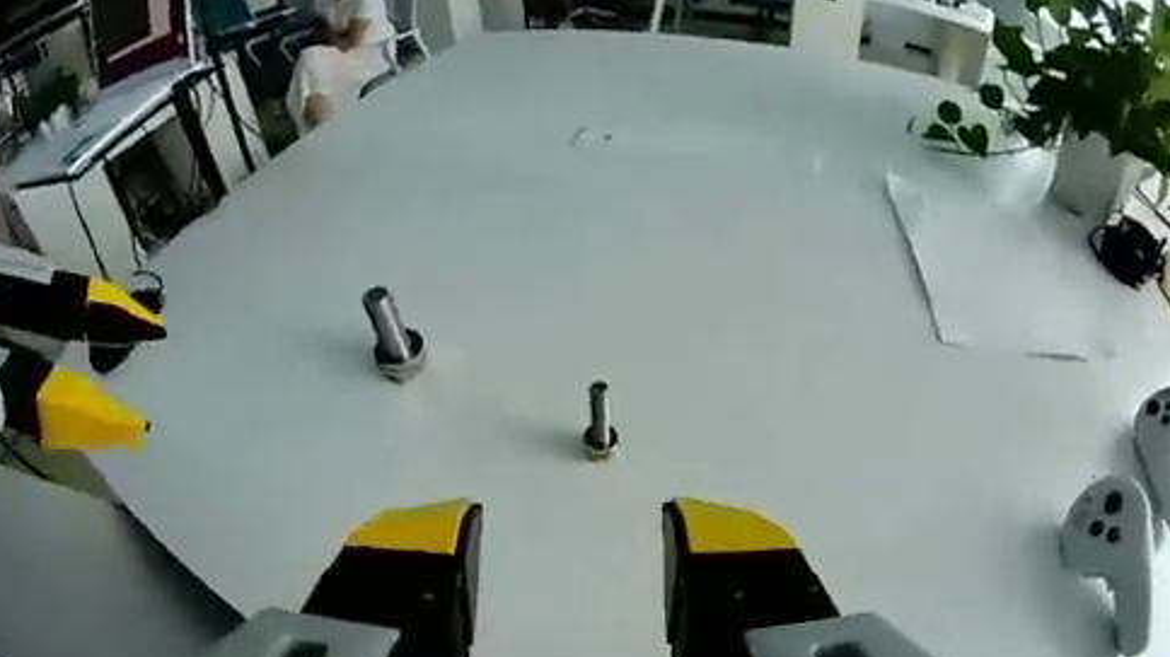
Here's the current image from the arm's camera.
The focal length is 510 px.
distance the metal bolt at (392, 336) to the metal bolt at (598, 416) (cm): 14.7
